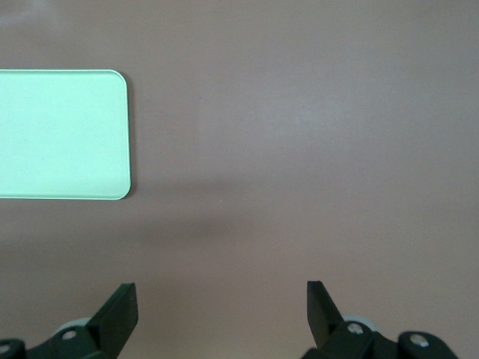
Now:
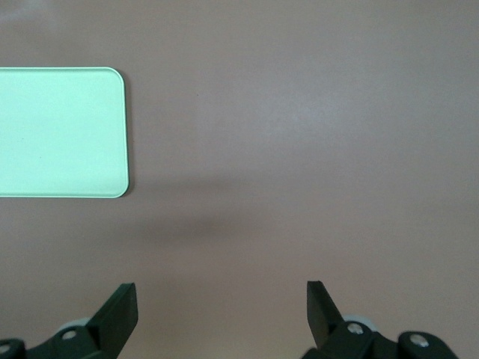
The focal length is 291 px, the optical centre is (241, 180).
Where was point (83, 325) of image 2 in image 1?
on the gripper
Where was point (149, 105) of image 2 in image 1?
[151, 107]
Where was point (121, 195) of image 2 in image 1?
[123, 197]
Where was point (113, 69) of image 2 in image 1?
[116, 72]
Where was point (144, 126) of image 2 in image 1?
[146, 128]
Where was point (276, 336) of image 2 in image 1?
[277, 339]
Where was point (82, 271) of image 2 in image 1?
[83, 272]
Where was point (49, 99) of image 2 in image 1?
[52, 101]
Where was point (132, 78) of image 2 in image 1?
[135, 80]
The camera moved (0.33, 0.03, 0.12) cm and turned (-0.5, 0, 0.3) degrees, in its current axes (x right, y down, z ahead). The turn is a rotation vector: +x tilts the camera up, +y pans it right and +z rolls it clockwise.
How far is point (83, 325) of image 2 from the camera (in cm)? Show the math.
In image 1: it moves with the camera, so can't triangulate
Depth by eye ≈ 11.2 cm
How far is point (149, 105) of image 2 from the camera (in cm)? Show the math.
In image 1: (151, 107)
Lens distortion: small
With the camera's turn undone = (151, 107) rotated by (0.5, 0, -0.3) degrees = (150, 105)
Shift in x = 150 − 149 = 1 px, too small to triangulate
Depth by eye ≈ 59.1 cm
